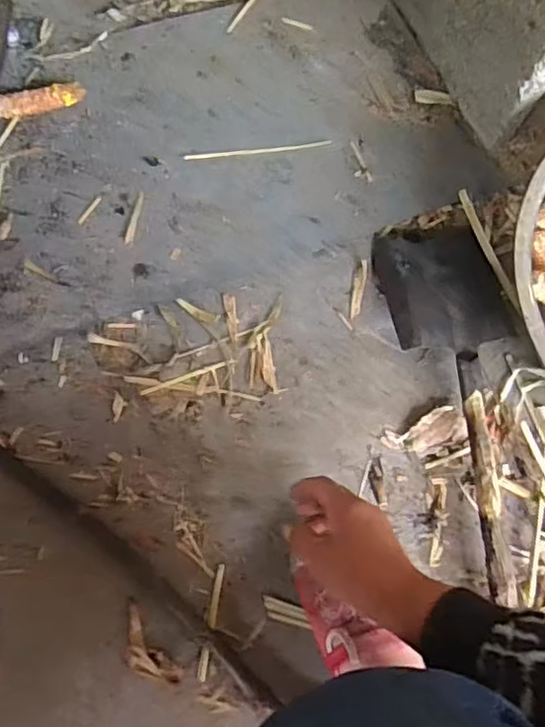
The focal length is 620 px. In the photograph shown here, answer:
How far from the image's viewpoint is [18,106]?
2.196 ft

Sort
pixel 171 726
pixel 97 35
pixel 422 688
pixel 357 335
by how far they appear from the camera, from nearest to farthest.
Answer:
pixel 422 688
pixel 171 726
pixel 357 335
pixel 97 35

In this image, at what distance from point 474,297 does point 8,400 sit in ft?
1.527

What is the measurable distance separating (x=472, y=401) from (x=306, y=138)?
13.37 inches

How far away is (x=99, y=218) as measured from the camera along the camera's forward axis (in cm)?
64.5

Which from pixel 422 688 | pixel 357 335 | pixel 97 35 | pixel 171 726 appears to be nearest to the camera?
pixel 422 688

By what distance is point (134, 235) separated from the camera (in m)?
0.637

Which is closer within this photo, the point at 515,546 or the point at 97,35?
the point at 515,546

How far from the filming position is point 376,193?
2.197 ft

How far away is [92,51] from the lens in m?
0.710

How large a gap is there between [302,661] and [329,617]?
0.177ft

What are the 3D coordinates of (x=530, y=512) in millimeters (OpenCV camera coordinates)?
(249, 143, 608)

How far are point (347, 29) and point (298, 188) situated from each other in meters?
0.240

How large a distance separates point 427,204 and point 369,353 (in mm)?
180

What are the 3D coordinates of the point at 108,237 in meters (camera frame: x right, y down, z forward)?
(-0.170, -0.131, 0.638)

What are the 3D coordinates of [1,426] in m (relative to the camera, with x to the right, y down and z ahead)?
(-0.255, 0.058, 0.593)

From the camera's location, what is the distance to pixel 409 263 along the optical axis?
630mm

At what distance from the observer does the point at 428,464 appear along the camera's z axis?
0.613 meters

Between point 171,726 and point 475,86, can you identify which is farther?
point 475,86

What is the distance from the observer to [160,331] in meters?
0.625

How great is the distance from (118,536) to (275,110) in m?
0.480

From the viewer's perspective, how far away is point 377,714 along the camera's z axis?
0.188 metres
